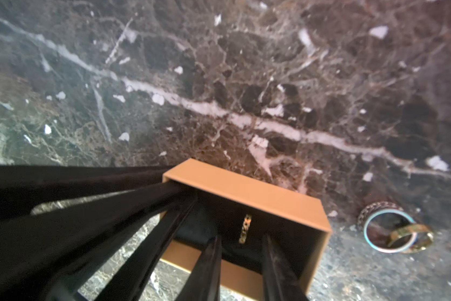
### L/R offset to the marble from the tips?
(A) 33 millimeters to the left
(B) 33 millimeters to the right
(B) 33 millimeters to the right

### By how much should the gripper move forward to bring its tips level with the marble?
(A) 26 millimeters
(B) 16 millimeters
(A) 26 millimeters

